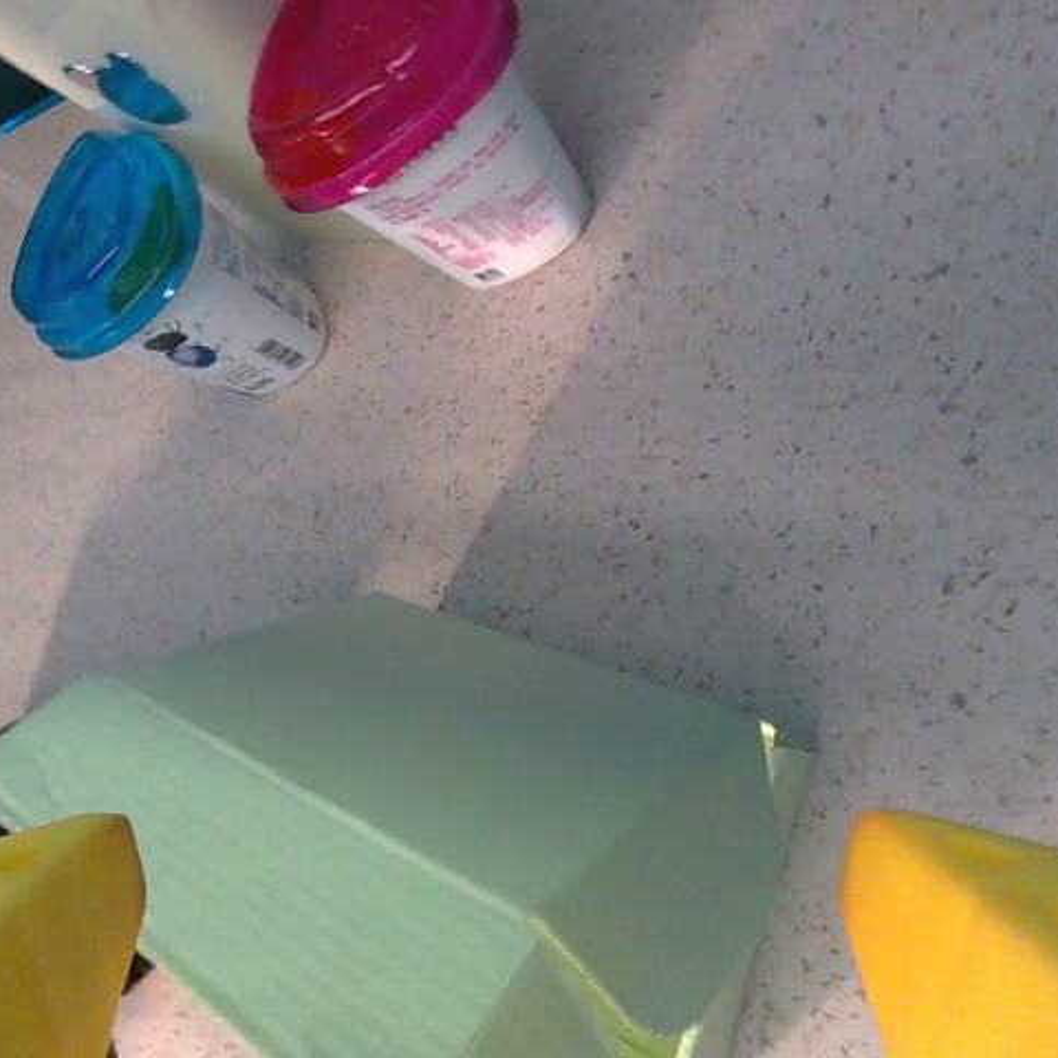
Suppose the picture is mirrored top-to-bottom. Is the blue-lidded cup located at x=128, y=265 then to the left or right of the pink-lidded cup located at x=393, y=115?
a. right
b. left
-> b
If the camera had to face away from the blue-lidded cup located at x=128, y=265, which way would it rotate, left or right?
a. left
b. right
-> b
